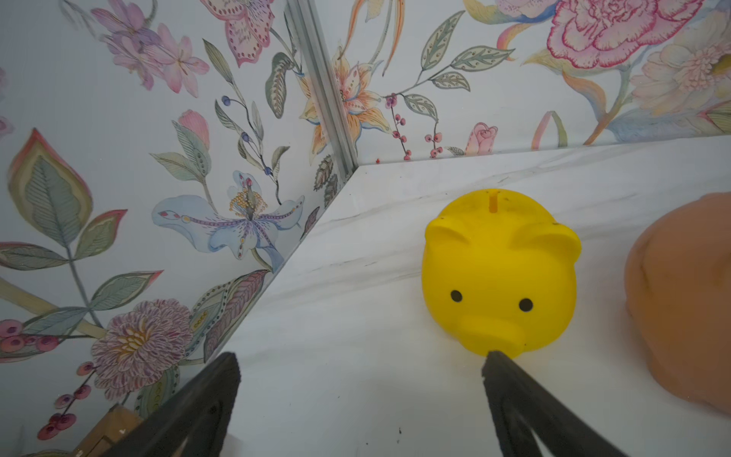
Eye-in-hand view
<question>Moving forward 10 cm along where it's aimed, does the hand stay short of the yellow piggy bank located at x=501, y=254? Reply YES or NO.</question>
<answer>NO.</answer>
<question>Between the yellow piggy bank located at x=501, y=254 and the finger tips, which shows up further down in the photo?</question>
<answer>In the photo, the finger tips appear further down.</answer>
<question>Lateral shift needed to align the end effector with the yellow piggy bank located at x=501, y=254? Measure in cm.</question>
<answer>About 8.0 cm to the right.</answer>
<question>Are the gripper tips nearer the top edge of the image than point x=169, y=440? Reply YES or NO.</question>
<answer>YES.</answer>
